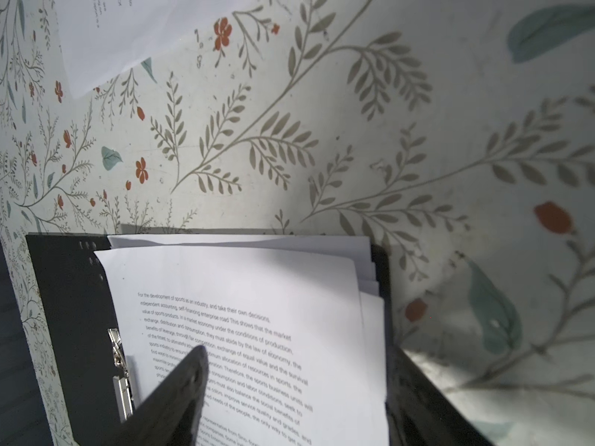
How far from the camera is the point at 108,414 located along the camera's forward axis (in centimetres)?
29.3

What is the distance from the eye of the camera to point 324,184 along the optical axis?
0.108 m

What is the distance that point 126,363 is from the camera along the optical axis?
0.212 metres

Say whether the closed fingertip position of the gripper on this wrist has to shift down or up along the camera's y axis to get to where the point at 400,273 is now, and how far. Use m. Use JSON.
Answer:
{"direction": "up", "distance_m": 0.030}

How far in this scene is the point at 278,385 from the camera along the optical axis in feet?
0.455

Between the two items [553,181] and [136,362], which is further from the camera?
[136,362]

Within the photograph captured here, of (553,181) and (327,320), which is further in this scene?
(327,320)

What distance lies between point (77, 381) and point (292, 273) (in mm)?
400

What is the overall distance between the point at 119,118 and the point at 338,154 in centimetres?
17.5

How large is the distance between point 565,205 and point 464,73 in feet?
0.153

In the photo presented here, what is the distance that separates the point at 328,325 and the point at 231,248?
2.57 inches

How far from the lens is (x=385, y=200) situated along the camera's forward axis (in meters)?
0.096

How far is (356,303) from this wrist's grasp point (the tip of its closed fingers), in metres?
0.033

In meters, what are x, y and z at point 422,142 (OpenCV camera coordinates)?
(0.043, -0.026, 0.086)

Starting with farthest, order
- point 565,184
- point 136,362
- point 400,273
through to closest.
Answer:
1. point 136,362
2. point 400,273
3. point 565,184

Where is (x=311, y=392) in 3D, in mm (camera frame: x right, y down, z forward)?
(7, 80, 127)

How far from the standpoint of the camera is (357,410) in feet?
0.377

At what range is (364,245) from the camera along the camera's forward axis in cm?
10.1

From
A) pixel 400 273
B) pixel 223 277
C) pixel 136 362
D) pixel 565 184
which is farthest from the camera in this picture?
pixel 136 362

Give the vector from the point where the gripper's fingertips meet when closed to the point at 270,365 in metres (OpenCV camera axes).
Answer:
(-0.014, 0.025, 0.044)

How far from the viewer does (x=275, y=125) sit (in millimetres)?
116

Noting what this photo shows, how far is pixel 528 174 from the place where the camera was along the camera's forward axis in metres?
0.074

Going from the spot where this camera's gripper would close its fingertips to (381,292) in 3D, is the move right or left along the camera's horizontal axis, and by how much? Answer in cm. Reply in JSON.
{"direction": "right", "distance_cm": 3.5}

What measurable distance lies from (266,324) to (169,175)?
0.108 metres

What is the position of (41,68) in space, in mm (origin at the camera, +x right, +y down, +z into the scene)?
(-251, -142, 241)

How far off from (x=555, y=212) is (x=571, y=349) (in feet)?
0.128

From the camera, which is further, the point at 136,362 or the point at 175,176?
the point at 136,362
